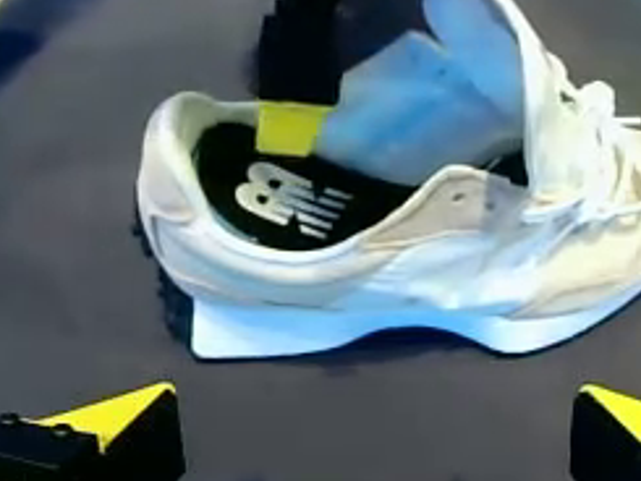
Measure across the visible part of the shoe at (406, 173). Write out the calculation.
Real size ≈ 14.0 cm
Edge pixels: (359, 66), (482, 343)
Apparent size = √((482 − 359)² + (343 − 66)²) = 303 px
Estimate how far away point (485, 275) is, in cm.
22.3
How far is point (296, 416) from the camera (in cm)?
24.1
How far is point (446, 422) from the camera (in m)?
0.243
